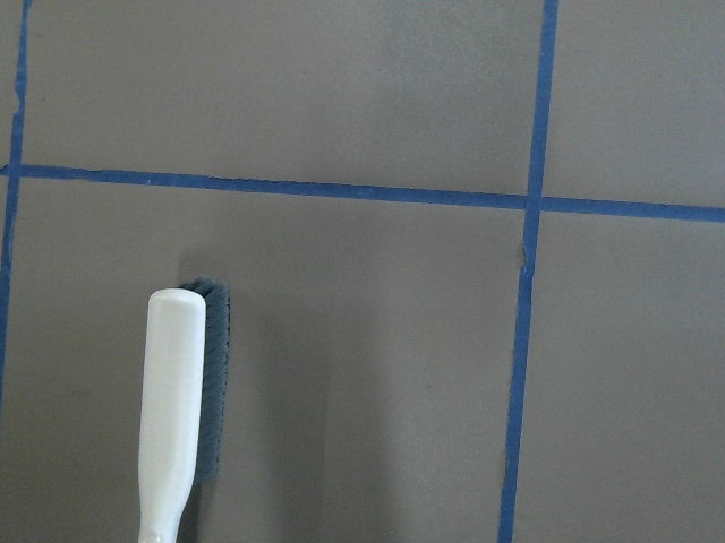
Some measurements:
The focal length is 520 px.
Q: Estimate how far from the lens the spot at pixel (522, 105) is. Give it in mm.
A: 373 mm, roughly.
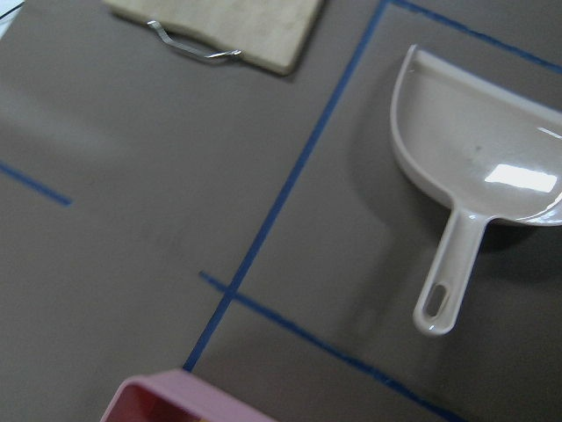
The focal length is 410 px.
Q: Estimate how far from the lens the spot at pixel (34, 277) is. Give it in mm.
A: 446 mm, roughly.
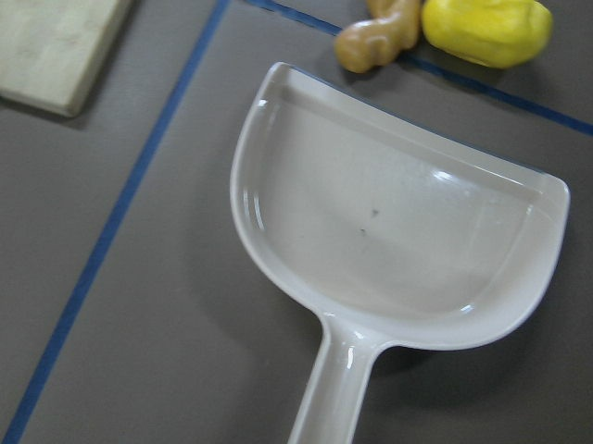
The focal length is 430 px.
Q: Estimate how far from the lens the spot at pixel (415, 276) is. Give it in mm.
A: 312 mm, roughly.
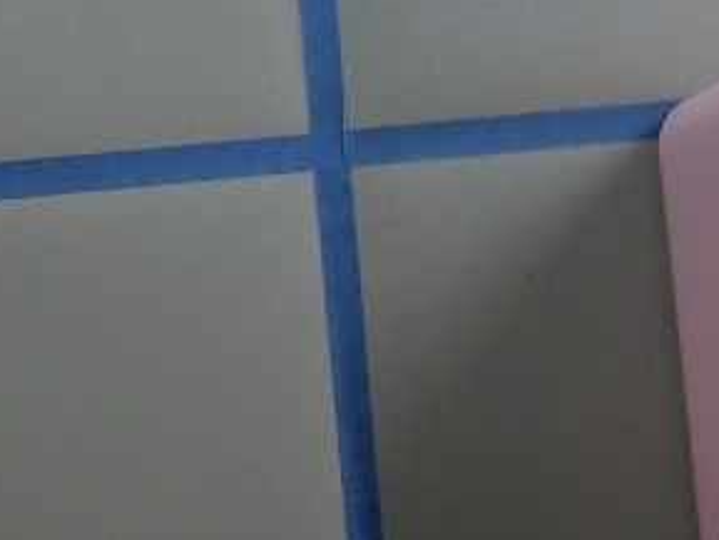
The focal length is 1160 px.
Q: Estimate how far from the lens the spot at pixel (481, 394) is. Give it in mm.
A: 318 mm, roughly.
